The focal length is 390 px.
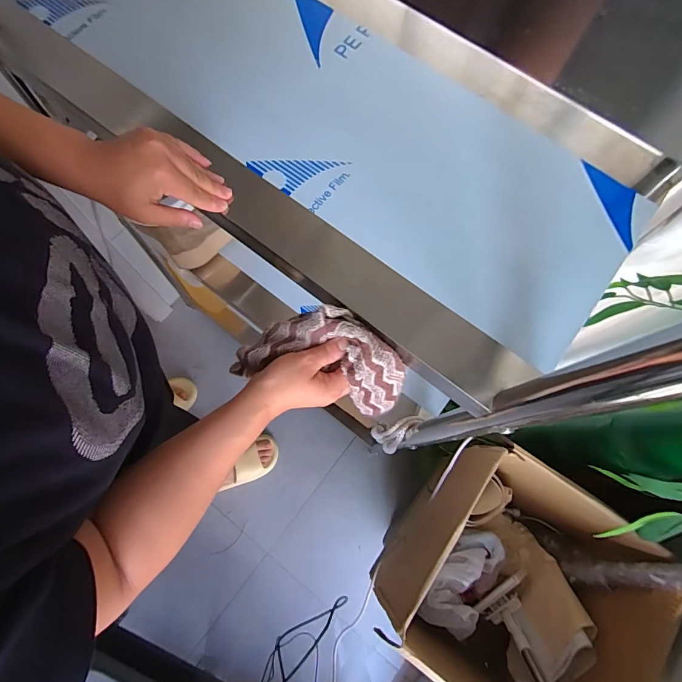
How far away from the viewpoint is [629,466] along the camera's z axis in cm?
61.5

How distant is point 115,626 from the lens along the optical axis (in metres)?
0.896

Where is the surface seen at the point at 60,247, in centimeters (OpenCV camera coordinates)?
(-17.2, -5.7, 23.2)

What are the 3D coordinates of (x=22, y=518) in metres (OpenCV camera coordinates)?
(-0.154, 0.086, 0.176)

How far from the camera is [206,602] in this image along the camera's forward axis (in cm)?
104.3

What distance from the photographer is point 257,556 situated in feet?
3.518

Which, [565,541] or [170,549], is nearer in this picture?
[170,549]

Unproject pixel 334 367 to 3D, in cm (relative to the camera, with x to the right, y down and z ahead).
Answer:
(-0.8, 2.8, 39.2)

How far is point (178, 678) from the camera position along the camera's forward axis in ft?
2.778

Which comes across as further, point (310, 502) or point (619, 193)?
point (310, 502)

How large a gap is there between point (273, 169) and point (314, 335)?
0.197 m

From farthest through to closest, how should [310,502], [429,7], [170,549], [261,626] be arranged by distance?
[310,502] → [261,626] → [170,549] → [429,7]

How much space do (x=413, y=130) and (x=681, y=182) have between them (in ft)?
0.989

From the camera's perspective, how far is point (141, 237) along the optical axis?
0.858 meters

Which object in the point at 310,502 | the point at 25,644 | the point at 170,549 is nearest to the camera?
the point at 25,644

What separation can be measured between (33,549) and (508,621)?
2.849 ft

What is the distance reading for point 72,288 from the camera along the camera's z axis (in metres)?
0.229

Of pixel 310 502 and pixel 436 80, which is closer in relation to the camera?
pixel 436 80

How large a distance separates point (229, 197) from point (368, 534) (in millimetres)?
1032

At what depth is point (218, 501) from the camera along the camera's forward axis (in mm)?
1123

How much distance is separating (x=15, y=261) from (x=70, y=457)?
0.108 metres

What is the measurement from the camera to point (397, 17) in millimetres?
515

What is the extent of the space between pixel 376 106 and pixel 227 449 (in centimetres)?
42.9
